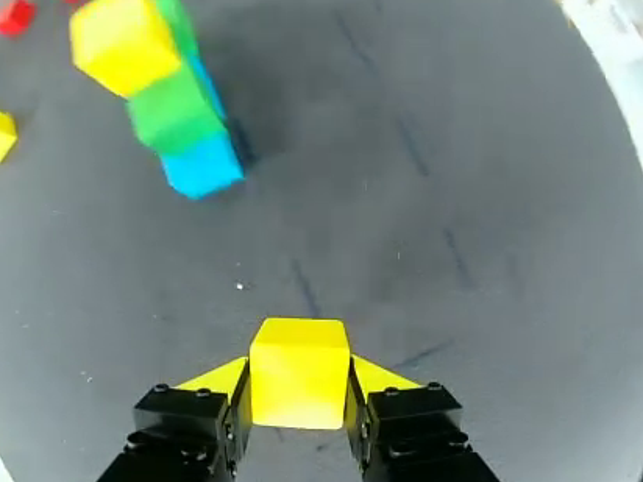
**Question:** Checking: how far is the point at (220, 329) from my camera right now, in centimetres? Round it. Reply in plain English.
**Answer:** In camera coordinates, the point at (220, 329) has a depth of 17cm.

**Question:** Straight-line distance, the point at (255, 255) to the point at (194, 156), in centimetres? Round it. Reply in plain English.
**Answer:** The real-world distance between the point at (255, 255) and the point at (194, 156) is approximately 6cm.

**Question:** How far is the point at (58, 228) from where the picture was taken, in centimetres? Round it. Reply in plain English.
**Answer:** From the viewpoint of this photo, the point at (58, 228) is 17cm away.

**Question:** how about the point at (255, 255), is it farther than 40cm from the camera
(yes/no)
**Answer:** no

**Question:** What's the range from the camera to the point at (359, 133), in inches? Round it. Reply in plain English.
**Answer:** In camera coordinates, the point at (359, 133) has a depth of 7in.

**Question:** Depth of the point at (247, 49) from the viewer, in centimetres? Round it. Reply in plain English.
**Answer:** Measured from the camera, the point at (247, 49) is 17cm away.

